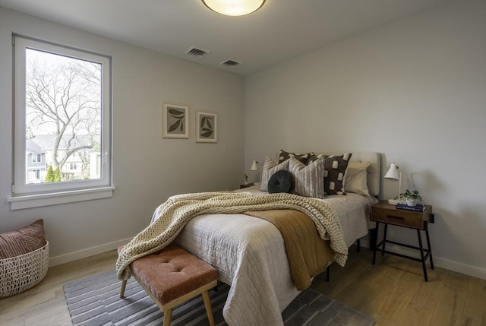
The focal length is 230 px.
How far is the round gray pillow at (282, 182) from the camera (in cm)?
249.8
